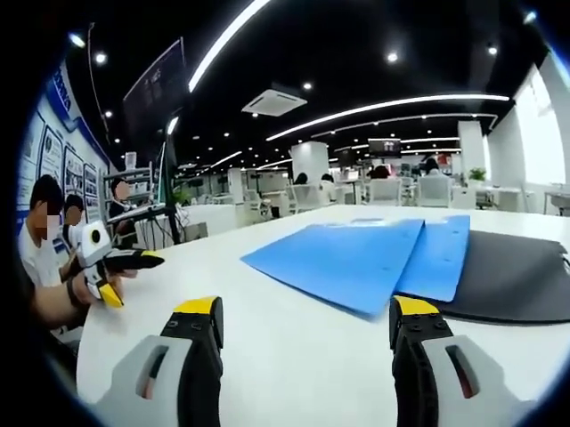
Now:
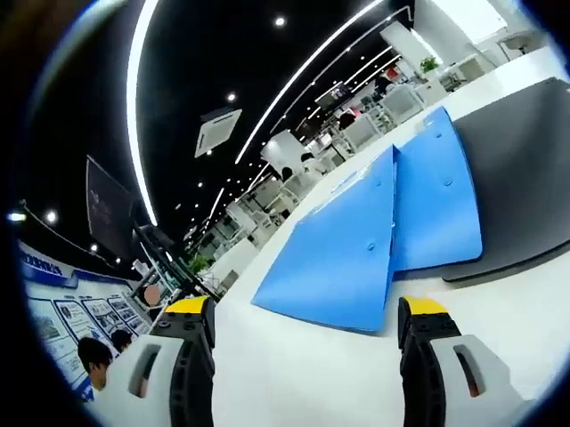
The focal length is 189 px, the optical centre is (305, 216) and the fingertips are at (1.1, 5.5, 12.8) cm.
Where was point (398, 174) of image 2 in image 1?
[418, 239]
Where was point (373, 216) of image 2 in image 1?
[392, 253]
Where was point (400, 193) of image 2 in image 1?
[414, 250]
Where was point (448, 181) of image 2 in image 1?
[448, 258]
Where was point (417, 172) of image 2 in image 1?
[429, 244]
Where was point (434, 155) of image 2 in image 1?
[445, 241]
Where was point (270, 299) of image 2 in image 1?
[262, 263]
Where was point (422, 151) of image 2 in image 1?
[438, 235]
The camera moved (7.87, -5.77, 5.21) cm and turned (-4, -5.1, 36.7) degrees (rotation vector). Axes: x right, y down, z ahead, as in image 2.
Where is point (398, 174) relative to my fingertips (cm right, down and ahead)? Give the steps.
Same point in image 1: (418, 239)
Lens distortion: too large to triangulate
Depth by eye ≈ 21.7 cm
Right of the camera ≈ 11.9 cm
Down from the camera ≈ -5.3 cm
From the fingertips = (right, down, depth) - fingertips = (11.9, -5.3, 21.7) - (1.1, 5.5, 12.8) = (10.8, -10.8, 8.9) cm
Between the fingers? no
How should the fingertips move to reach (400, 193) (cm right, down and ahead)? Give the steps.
Same point in image 1: (414, 250)
Lens distortion: too large to triangulate
Depth by eye ≈ 19.8 cm
Right of the camera ≈ 10.9 cm
Down from the camera ≈ -2.7 cm
From the fingertips = (right, down, depth) - fingertips = (10.9, -2.7, 19.8) - (1.1, 5.5, 12.8) = (9.8, -8.2, 7.0) cm
Between the fingers? no
